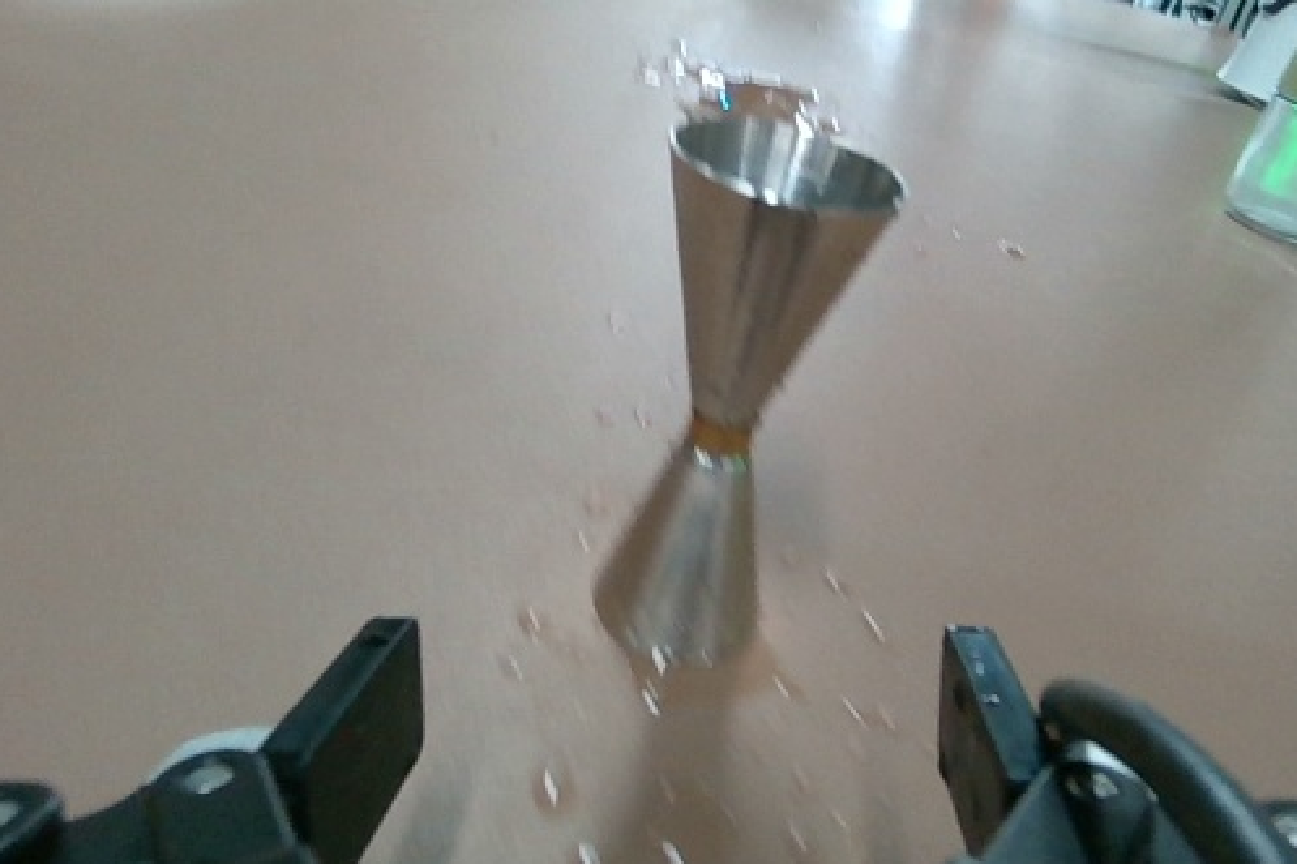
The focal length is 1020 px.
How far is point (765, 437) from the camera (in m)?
0.322
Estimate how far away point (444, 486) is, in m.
0.267
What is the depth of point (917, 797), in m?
0.214
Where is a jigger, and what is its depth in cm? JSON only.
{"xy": [778, 207], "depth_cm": 17.6}
